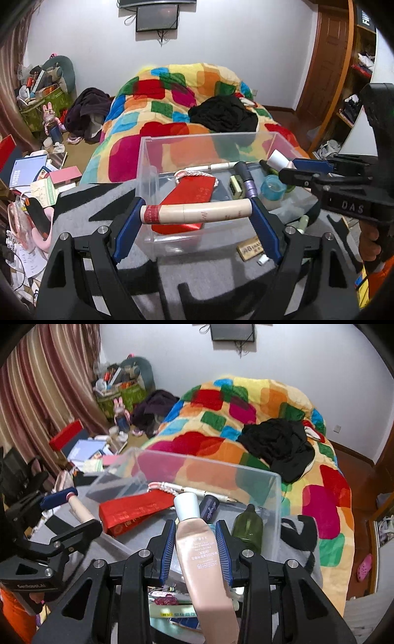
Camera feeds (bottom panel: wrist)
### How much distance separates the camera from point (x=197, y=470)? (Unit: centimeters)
approx. 23.4 centimeters

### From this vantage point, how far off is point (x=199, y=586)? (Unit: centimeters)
approx. 8.4 centimeters

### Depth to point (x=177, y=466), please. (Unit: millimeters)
approx. 246 millimeters

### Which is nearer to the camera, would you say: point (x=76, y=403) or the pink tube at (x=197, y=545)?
the pink tube at (x=197, y=545)

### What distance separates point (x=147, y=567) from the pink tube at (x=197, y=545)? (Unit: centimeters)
approx. 4.4 centimeters

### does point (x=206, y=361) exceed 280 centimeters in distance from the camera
no

